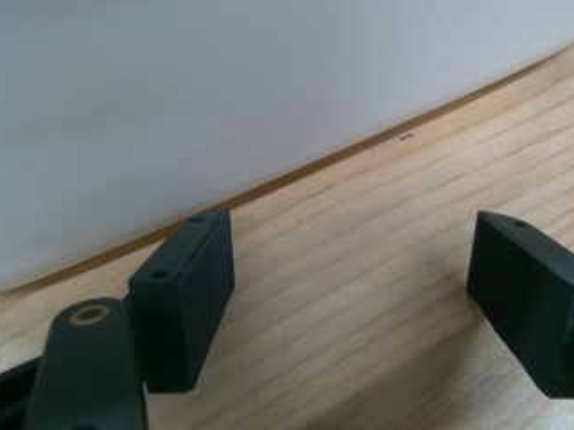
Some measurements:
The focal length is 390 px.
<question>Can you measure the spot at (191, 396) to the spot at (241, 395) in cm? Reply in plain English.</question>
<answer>1.2 cm or so.</answer>
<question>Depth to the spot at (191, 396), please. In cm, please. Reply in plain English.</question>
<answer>Approximately 9.4 cm.</answer>
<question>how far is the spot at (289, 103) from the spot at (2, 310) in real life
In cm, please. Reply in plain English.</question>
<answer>My estimate is 9.2 cm.</answer>
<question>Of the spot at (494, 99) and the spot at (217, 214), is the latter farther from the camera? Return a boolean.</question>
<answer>false</answer>
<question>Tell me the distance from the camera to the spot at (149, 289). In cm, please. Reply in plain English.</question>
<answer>Approximately 6.5 cm.</answer>
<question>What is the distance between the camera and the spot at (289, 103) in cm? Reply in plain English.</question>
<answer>I'd estimate 9.0 cm.</answer>
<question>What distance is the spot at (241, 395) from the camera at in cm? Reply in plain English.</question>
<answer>It's 9.3 cm away.</answer>
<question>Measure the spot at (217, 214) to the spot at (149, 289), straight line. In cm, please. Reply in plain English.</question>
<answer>It's about 3.6 cm.</answer>
